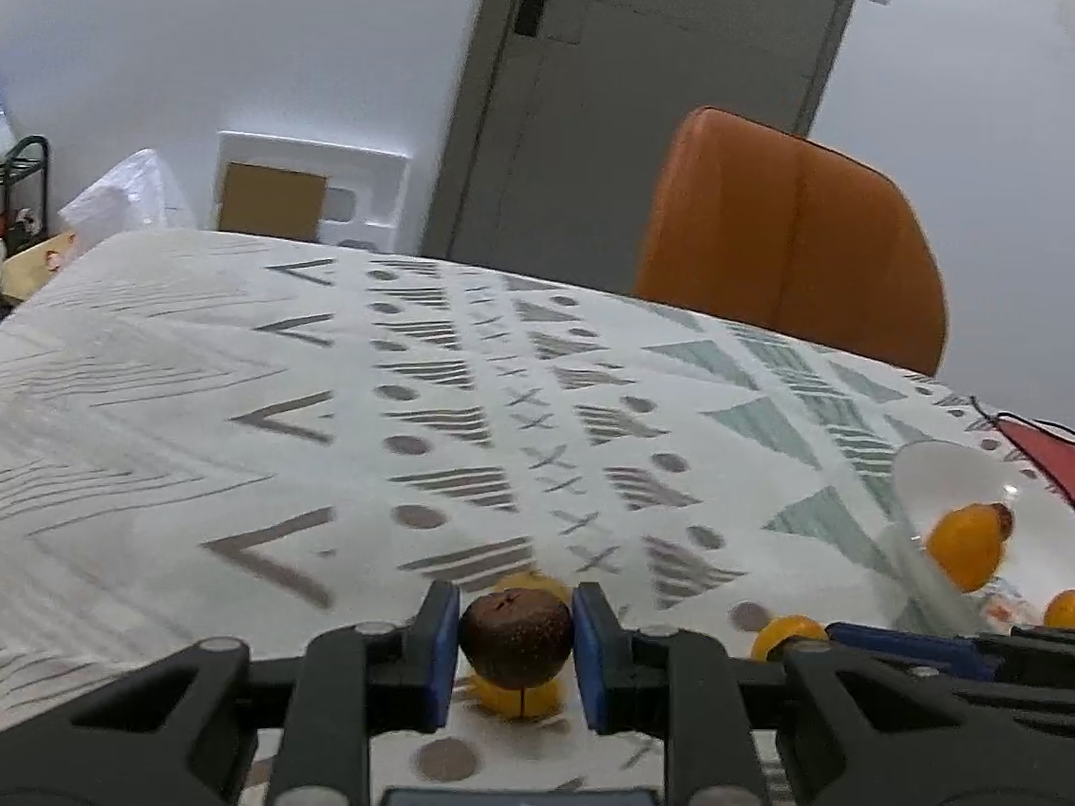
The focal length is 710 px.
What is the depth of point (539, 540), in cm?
26.1
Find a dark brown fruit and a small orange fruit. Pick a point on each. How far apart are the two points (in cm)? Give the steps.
Dark brown fruit: pixel (514, 635), depth ~ 13.0 cm
Small orange fruit: pixel (967, 541), depth ~ 29.0 cm
Offset in the image plane ~ 21.7 cm
Depth offset = 29.0 - 13.0 = 16.0 cm
Total distance = sqrt(offset in the image plane**2 + depth offset**2) = sqrt(21.7**2 + 16.0**2) = 27.0 cm
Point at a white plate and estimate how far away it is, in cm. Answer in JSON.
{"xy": [1051, 553], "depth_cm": 34.4}
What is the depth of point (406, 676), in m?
0.098
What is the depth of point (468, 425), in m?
0.324
